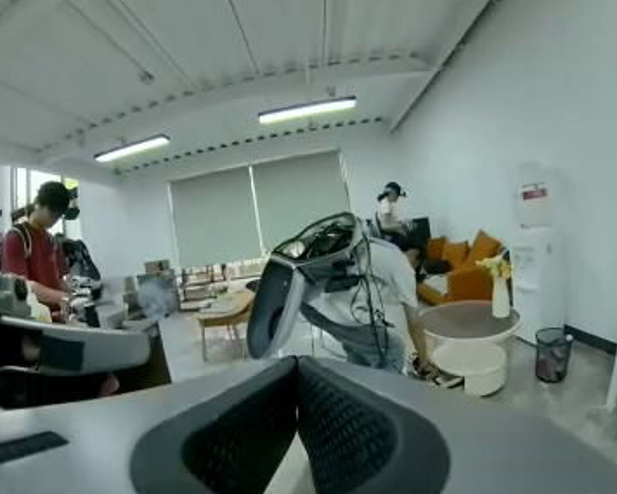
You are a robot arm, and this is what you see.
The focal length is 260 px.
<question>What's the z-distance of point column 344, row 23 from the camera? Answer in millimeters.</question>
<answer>Point column 344, row 23 sits about 1904 mm away.</answer>
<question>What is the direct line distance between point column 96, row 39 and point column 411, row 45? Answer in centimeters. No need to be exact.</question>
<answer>That's roughly 303 cm.</answer>
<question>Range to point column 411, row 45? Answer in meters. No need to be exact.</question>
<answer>2.29 m.</answer>
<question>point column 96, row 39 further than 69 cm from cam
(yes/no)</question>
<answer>Yes.</answer>
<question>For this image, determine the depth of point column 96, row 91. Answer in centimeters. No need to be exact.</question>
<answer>Looks like 202 cm.</answer>
